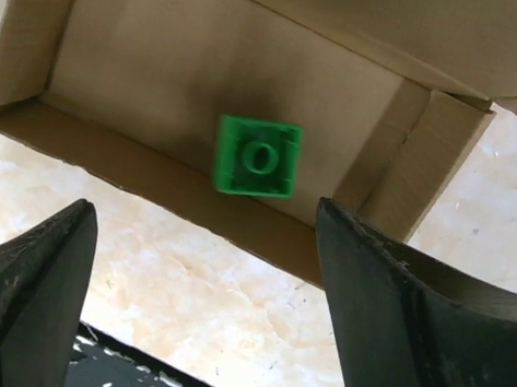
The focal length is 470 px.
Suppose the image is mirrored so that its top and bottom trade places. Is the box at column 339, row 6 then on the left or right side?
Answer:
right
If air were blown at the box at column 339, row 6 from the photo's middle outward, which way would the box at column 339, row 6 be pushed, right or left?
Answer:
right
